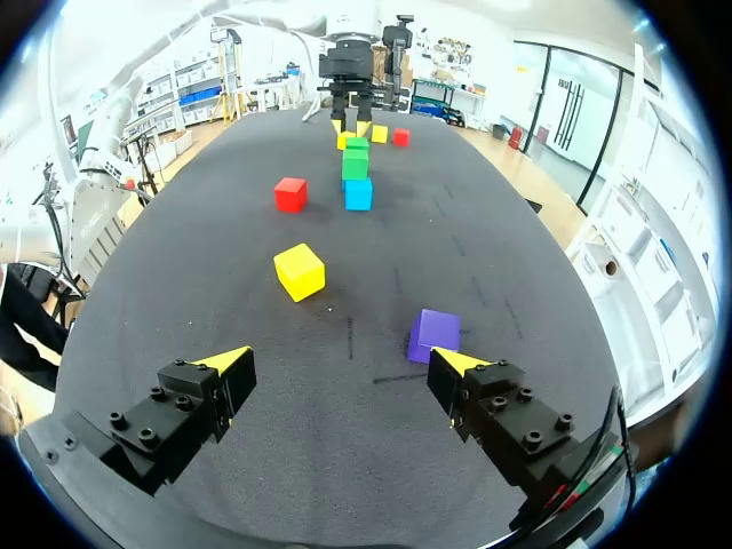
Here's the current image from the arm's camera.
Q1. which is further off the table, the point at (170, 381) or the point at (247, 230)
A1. It's the point at (170, 381).

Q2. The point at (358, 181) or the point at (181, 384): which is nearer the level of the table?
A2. It's the point at (358, 181).

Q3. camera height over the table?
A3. The camera is at 17.0 centimetres.

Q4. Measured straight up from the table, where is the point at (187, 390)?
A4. It's 10.1 centimetres up.

